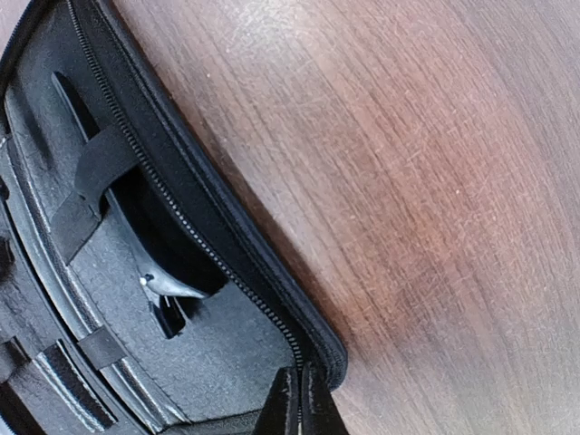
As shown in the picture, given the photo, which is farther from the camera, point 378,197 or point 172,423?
point 172,423

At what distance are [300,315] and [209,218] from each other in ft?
0.139

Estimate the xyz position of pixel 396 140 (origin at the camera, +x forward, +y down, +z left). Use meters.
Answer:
(0.085, -0.022, -0.030)

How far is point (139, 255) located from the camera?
0.093 metres

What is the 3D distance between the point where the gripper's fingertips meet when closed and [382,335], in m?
0.032

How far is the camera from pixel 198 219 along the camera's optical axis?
0.093 metres

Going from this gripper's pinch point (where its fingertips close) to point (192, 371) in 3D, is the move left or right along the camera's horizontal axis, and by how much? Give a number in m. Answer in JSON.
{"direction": "left", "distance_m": 0.044}

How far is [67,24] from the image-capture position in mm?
94

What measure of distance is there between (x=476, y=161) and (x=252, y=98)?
0.235 feet

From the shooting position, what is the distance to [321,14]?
82 millimetres

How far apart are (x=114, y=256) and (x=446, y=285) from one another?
120 millimetres

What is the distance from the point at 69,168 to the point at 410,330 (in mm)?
146

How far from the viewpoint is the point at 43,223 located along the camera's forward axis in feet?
0.372

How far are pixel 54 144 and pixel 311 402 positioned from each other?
140 millimetres

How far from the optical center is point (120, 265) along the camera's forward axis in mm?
106

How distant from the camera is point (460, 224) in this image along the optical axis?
3.33 inches

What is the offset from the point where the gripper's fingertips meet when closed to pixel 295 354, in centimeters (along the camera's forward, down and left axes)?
(0.4, -0.8, 0.1)

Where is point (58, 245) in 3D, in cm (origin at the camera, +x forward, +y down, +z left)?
(11.1, 1.3, 10.8)

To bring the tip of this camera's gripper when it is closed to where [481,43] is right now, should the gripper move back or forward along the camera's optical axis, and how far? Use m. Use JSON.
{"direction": "back", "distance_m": 0.020}

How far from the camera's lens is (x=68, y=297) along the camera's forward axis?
11.8 cm

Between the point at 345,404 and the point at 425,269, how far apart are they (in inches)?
2.48

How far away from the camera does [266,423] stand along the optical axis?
2.40 inches

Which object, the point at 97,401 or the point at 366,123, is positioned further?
the point at 97,401

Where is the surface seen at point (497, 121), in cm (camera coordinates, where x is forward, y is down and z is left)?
(7.6, -2.8, -6.2)
